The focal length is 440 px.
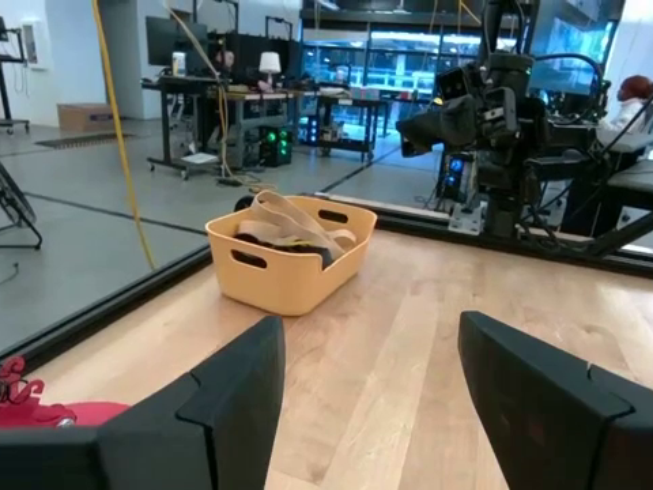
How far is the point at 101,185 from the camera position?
3.909 m

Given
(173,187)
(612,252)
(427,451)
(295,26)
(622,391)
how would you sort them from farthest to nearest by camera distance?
(295,26)
(173,187)
(612,252)
(427,451)
(622,391)

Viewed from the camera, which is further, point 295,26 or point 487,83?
point 295,26

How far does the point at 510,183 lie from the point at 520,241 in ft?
0.323

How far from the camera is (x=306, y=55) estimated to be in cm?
487.1

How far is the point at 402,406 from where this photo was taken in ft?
1.128

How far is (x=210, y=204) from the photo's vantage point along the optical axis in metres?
3.663

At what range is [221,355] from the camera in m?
0.081

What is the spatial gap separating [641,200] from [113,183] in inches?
160.44

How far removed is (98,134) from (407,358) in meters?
6.648

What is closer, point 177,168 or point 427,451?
point 427,451

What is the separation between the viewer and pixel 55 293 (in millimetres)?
2106

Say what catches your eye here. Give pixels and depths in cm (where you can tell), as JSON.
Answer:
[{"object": "standing floor fan", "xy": [0, 192], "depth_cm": 251.0}, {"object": "workstation", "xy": [631, 115]}]

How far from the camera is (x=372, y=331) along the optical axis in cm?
44.8

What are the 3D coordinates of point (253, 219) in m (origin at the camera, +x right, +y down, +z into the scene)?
(-0.090, -0.031, 0.548)

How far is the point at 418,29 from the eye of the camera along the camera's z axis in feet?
14.992

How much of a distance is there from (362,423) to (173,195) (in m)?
3.815

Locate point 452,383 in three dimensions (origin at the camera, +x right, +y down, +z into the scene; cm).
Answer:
(10.8, 11.9, 37.7)
